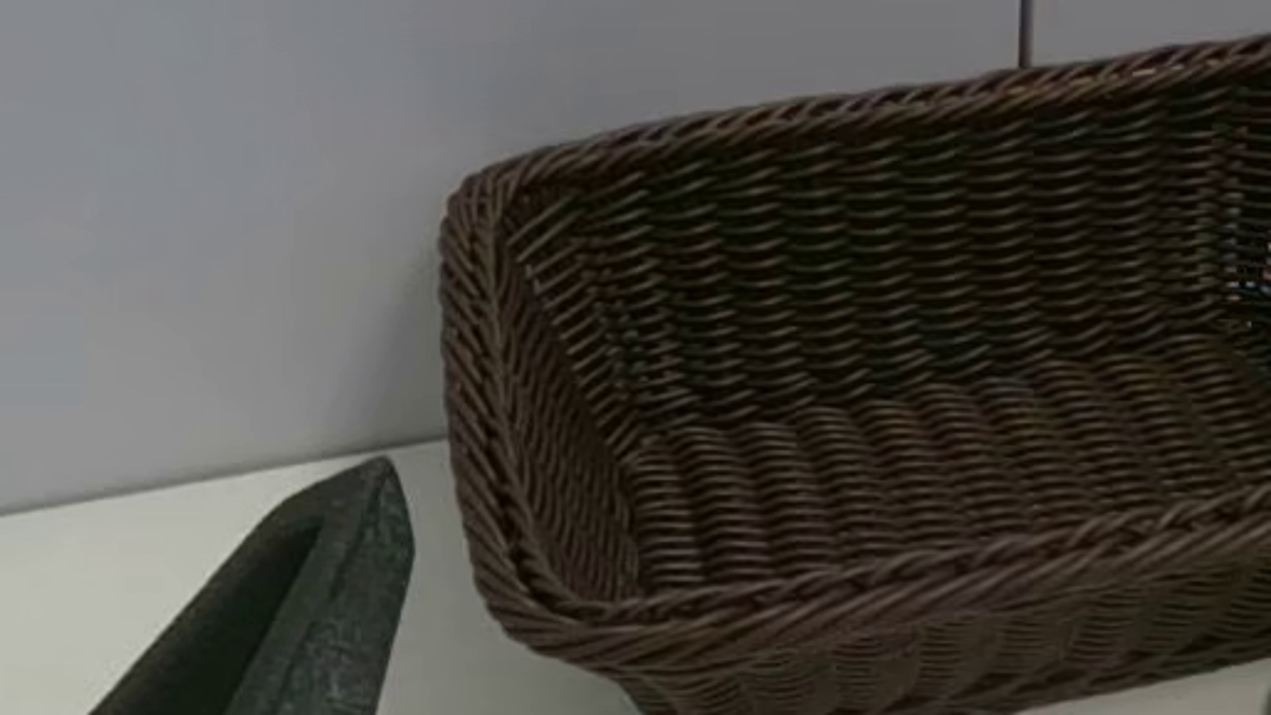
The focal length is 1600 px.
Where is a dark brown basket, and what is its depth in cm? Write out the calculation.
Position in the image: (1024, 384)
Opposite edges: (992, 75), (1099, 689)
Apparent span = sqrt((1099 - 992)^2 + (689 - 75)^2) = 623 px
True span: about 19.1 cm
Distance = focal length * true span / apparent span = 1600 * 19.1 / 623 = 49.1 cm
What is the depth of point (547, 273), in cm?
48.2
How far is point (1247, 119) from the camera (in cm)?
50.8
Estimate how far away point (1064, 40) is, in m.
0.492
